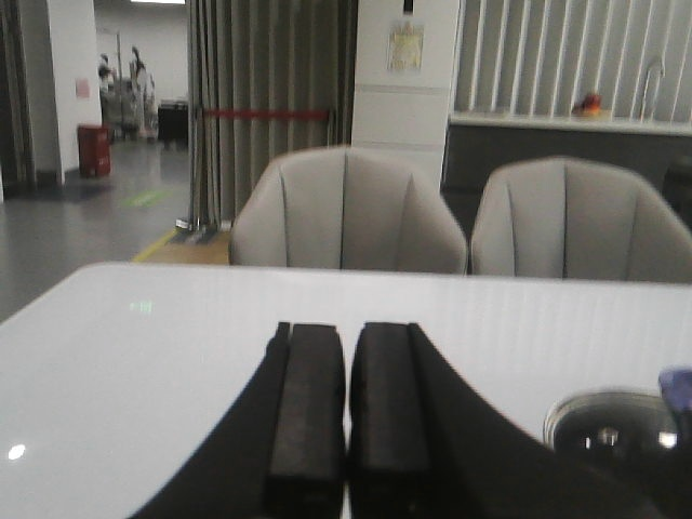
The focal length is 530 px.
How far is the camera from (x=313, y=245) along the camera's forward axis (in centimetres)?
115.6

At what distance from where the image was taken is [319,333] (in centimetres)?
10.9

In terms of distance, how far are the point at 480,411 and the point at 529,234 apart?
3.806 feet

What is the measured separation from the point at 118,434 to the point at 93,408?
5.1cm

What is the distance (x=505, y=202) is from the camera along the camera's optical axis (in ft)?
3.81

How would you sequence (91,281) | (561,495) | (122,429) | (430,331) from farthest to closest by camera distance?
(91,281) > (430,331) > (122,429) > (561,495)

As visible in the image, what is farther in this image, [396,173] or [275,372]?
[396,173]

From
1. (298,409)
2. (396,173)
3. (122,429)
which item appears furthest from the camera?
(396,173)

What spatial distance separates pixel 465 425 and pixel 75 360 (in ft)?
1.88

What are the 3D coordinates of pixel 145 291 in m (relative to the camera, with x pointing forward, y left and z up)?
(0.738, 0.279, -0.077)

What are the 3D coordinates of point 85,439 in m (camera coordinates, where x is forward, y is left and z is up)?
(0.443, 0.216, -0.169)

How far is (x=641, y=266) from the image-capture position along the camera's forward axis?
113.1cm

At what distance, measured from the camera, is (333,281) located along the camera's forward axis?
0.84 meters

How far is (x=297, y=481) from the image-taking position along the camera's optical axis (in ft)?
0.24

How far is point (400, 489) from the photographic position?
80 millimetres

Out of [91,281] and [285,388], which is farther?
[91,281]

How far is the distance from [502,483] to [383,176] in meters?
1.12

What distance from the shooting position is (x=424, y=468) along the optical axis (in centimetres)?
8.0

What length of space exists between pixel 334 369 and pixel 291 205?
1.05 metres

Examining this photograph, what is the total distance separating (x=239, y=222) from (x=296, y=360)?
979mm

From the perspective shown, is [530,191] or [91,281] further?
[530,191]

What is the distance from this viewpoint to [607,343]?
0.67 metres

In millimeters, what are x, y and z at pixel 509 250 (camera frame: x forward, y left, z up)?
(1155, -354, -32)
